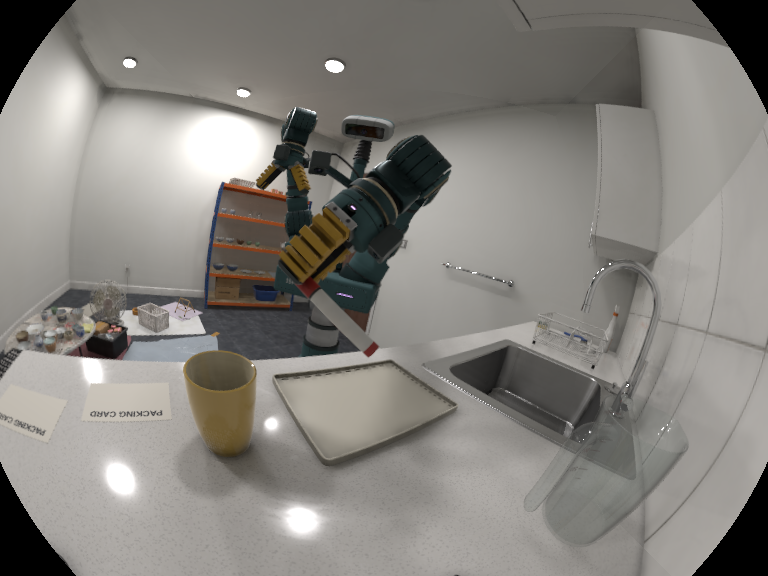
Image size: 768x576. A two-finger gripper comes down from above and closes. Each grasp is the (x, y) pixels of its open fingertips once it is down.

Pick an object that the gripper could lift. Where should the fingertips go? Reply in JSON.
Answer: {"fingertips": [[178, 393], [264, 393]]}

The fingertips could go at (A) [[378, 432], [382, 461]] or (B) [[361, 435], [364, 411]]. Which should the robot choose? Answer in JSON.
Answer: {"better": "A", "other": "misses"}

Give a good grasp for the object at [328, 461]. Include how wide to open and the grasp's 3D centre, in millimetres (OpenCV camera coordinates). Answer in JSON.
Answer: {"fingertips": [[411, 417], [439, 434]], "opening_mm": 50, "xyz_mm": [59, 196, 322]}

